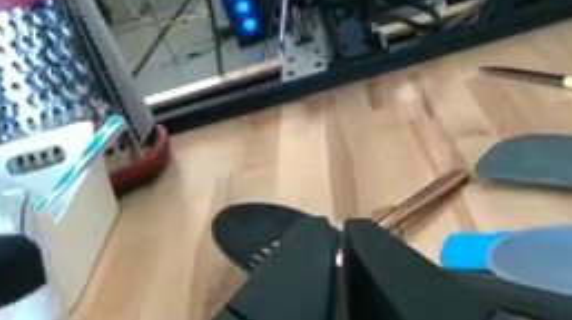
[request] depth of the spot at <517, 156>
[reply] 50.1 cm.
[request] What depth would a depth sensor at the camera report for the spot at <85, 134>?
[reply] 64.0 cm.
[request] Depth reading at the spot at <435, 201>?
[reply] 49.3 cm.
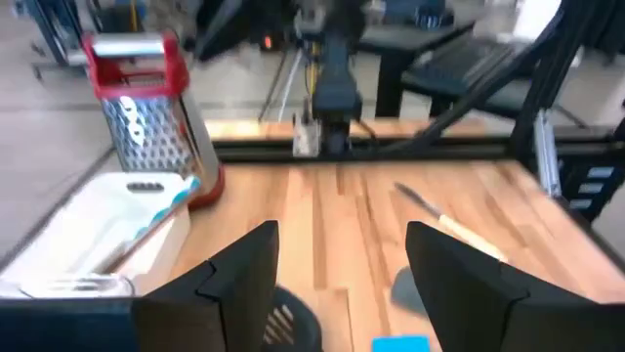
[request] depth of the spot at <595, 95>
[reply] 266.4 cm.
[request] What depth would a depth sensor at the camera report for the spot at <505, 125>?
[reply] 68.6 cm.
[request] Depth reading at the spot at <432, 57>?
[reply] 81.8 cm.
